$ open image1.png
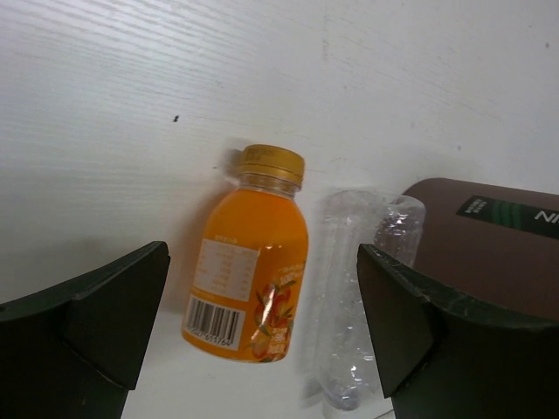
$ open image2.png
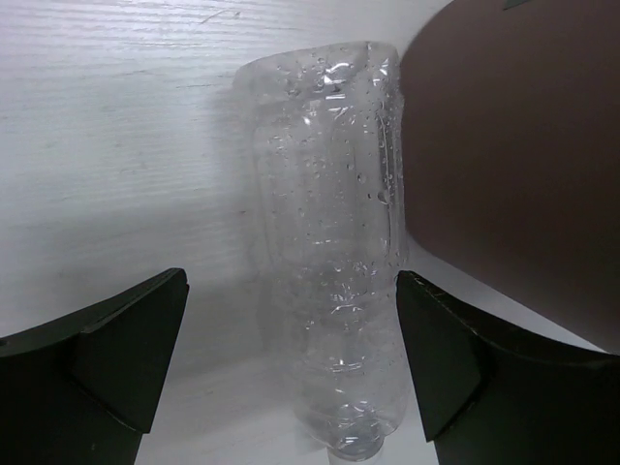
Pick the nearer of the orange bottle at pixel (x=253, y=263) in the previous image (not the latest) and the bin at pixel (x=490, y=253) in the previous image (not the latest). the orange bottle
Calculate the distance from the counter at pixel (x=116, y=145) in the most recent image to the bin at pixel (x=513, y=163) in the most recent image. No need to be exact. 15 centimetres
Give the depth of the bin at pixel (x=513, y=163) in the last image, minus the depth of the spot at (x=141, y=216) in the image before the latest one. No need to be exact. -7 centimetres
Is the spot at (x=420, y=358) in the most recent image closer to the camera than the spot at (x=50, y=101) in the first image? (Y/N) Y
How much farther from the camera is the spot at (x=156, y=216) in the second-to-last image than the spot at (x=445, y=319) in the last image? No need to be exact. 10 centimetres
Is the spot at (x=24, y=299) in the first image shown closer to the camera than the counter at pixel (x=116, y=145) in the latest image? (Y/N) Y
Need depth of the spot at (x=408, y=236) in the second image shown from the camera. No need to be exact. 22 centimetres
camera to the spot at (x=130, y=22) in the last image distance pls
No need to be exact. 14 centimetres
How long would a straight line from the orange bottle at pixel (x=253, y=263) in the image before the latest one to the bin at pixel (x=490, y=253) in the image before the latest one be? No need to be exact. 18 centimetres
